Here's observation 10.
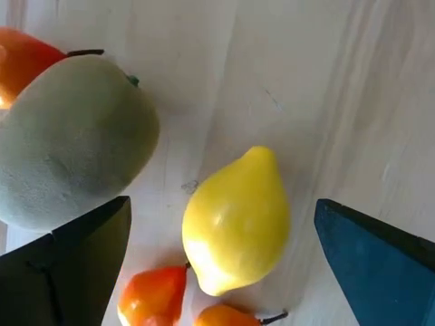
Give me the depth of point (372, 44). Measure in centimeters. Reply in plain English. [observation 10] From the lens, point (372, 44) is about 13.2 centimetres away.
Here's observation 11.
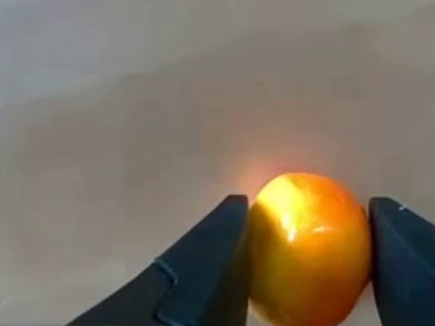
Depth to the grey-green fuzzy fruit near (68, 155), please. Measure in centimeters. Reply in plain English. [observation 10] The range from the camera to the grey-green fuzzy fruit near (68, 155) is 9.1 centimetres.
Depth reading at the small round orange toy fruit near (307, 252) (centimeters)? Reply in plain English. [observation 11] In camera coordinates, the small round orange toy fruit near (307, 252) has a depth of 9.2 centimetres.
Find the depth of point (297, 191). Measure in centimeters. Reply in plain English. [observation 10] Measured from the camera, point (297, 191) is 14.6 centimetres away.
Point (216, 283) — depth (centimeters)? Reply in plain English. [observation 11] Measured from the camera, point (216, 283) is 7.1 centimetres away.
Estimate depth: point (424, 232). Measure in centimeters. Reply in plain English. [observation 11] From where the picture was taken, point (424, 232) is about 8.6 centimetres away.
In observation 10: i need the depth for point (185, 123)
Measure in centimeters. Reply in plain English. The estimated depth of point (185, 123) from the camera is 13.5 centimetres.
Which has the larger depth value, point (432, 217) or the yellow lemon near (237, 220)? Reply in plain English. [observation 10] Ranking point (432, 217) and the yellow lemon near (237, 220) by depth, the farther comes out as point (432, 217).
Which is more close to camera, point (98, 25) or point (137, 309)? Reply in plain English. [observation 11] Comparing point (98, 25) and point (137, 309), the smaller distance from the camera belongs to point (137, 309).
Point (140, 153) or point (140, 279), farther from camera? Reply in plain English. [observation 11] When point (140, 153) and point (140, 279) are compared by camera distance, the farther is point (140, 153).
